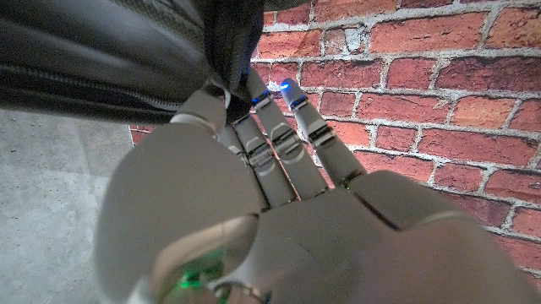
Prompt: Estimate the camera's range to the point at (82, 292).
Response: About 89.8 centimetres.

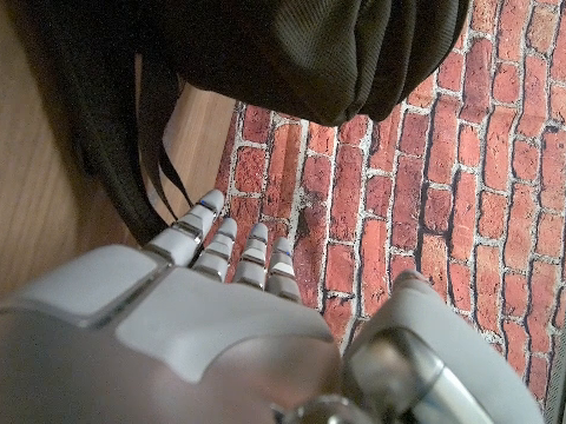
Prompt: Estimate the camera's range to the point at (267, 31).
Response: About 10.9 centimetres.

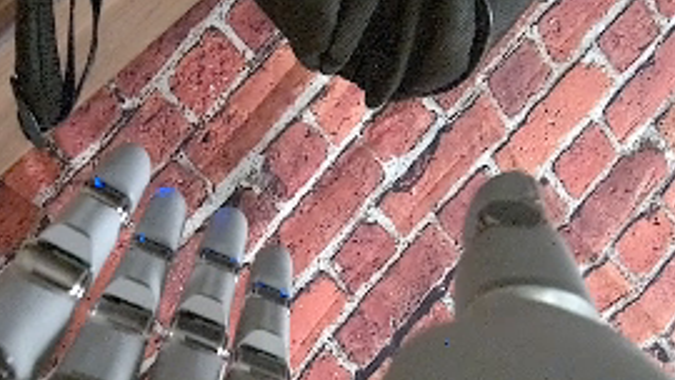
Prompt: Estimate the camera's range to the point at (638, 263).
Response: About 81.9 centimetres.

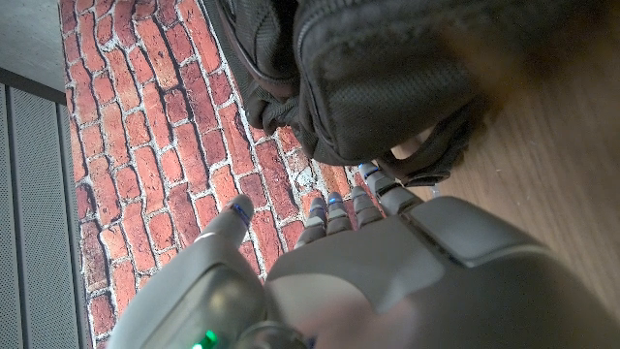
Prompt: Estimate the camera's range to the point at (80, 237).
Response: About 60.4 centimetres.

